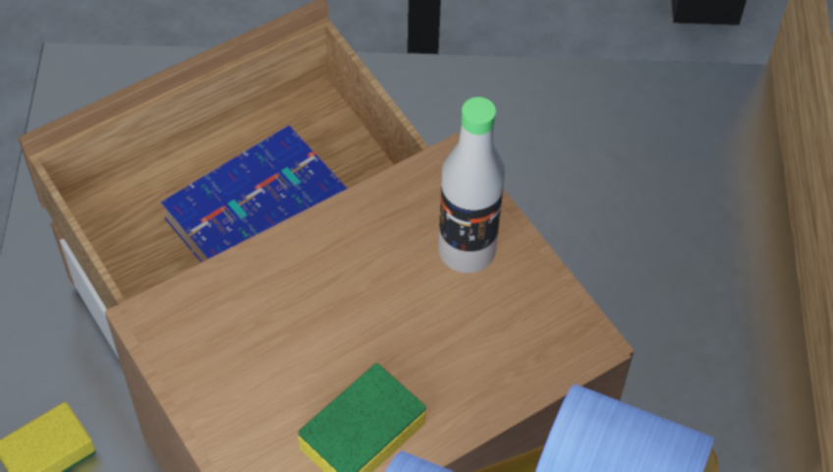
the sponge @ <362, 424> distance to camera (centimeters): 141
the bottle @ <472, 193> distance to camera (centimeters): 143
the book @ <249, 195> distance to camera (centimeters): 172
